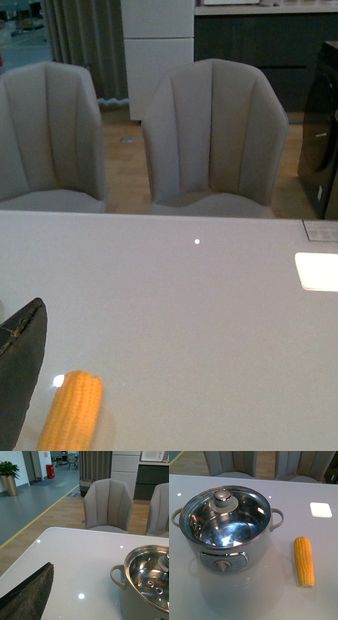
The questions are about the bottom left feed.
### sideways + vertical offset from gripper axis to the pot near (140,598)
Move the gripper 8.8 centimeters right and 20.6 centimeters down.

